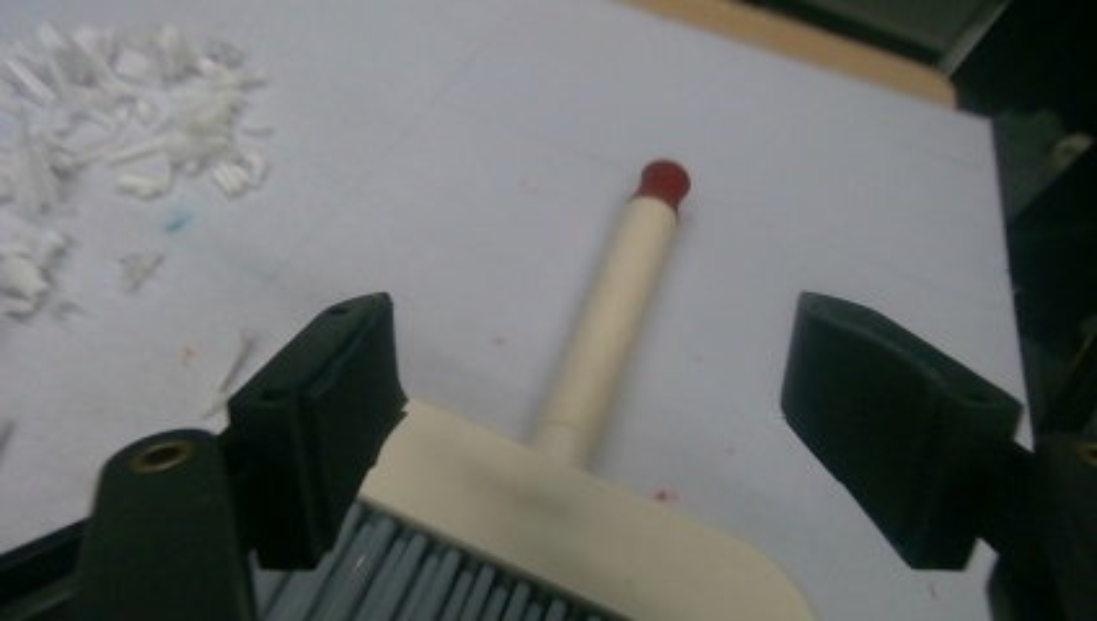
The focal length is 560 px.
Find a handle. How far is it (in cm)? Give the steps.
Location: (604, 340)
Edges: (589, 300), (639, 321)
Size in the image = √((639 - 589)² + (321 - 300)²) = 54 px
True size ≈ 2.0 cm
Depth = focal length × true size / size in the image = 560 × 2.0 / 54 = 20.7 cm
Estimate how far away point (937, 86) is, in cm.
38.7
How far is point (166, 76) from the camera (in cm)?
25.6
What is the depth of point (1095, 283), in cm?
96.4
